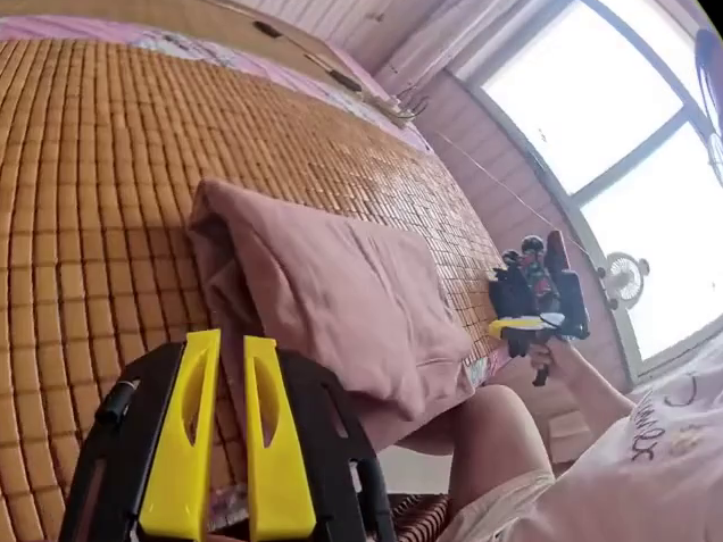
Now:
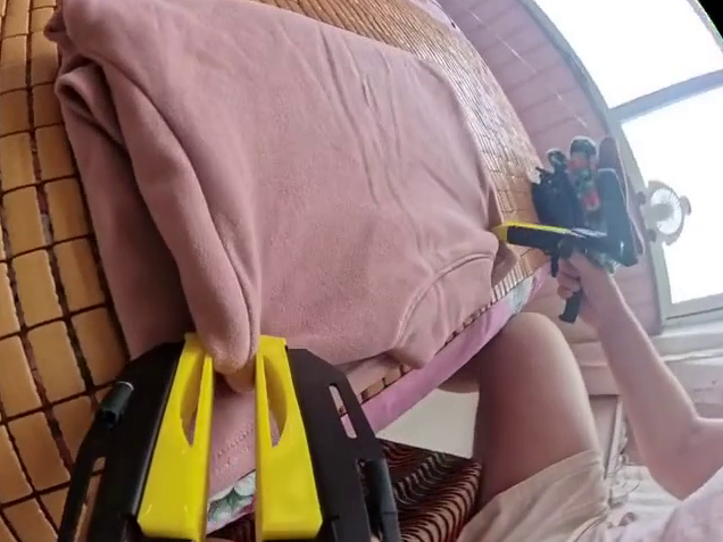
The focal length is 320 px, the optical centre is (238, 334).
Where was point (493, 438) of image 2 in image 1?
[461, 476]
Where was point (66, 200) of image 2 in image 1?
[196, 300]
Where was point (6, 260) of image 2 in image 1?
[165, 326]
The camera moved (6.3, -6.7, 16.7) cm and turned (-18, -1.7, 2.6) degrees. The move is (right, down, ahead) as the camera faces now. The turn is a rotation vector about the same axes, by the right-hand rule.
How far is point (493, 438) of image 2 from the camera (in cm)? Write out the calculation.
In image 1: (461, 476)
Lens distortion: too large to triangulate
Depth ≈ 37.2 cm
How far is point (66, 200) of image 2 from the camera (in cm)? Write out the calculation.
In image 1: (196, 300)
Lens distortion: too large to triangulate
Depth ≈ 16.9 cm
